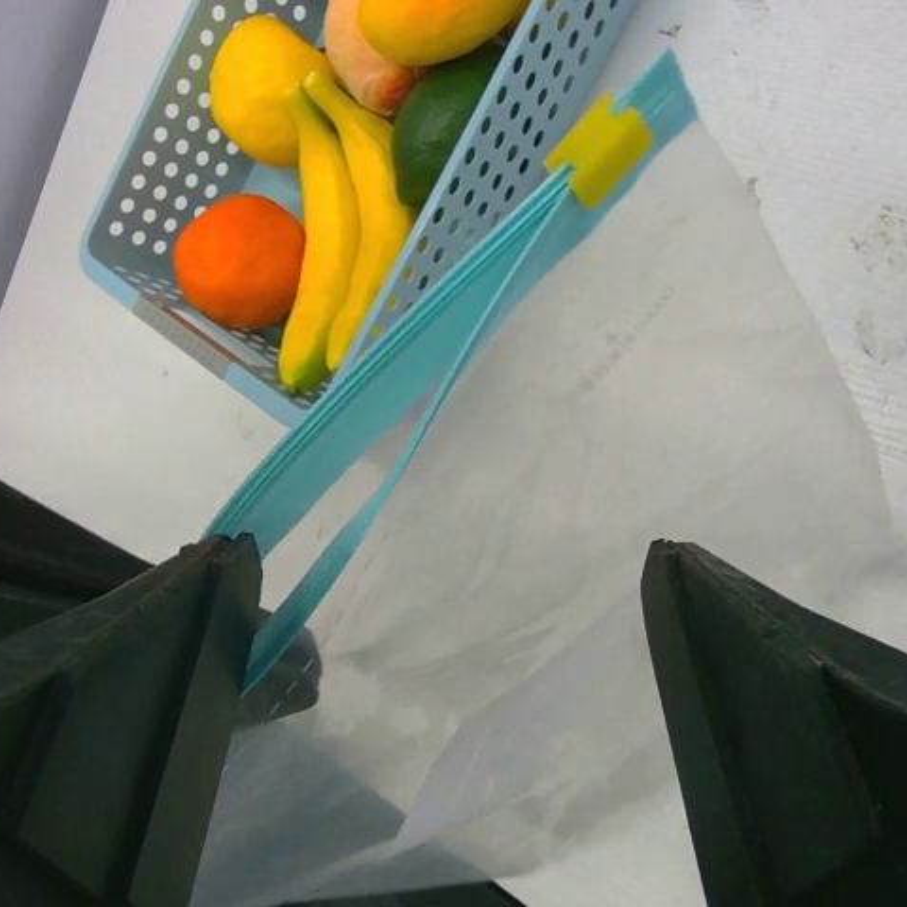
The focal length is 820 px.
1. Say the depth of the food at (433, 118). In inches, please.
15.2 in.
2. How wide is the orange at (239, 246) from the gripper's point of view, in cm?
6.7 cm.
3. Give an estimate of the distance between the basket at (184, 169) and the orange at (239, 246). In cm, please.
9.7 cm.
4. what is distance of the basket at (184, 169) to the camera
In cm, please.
48.7 cm.
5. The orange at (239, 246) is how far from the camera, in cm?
43.0 cm.
